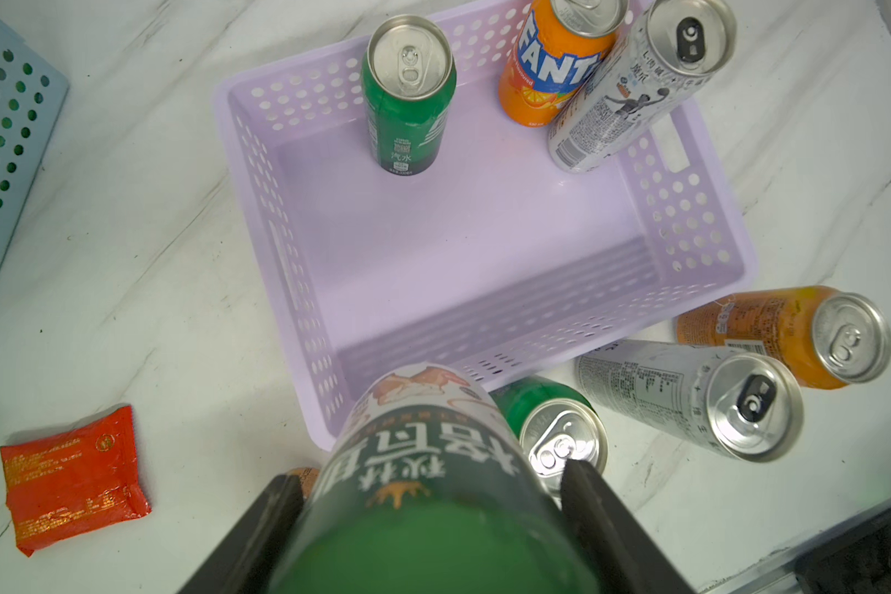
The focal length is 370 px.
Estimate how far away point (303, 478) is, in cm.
29.8
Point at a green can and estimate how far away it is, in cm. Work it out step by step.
Location: (407, 68)
Endpoints: (365, 95), (452, 95)
Apparent size = 452 - 365 = 87 px
Real size ≈ 5.6 cm
Depth = focal length · real size / apparent size = 370 · 5.6 / 87 = 23.8 cm
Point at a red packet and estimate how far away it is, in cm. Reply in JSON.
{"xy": [72, 486], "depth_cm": 28.7}
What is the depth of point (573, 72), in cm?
26.6
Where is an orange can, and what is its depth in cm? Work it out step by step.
Location: (564, 41)
Endpoints: (523, 24), (602, 59)
Apparent size = √((602 - 523)² + (59 - 24)²) = 86 px
Real size ≈ 5.9 cm
Depth = focal length · real size / apparent size = 370 · 5.9 / 86 = 25.4 cm
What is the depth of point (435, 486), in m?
0.064
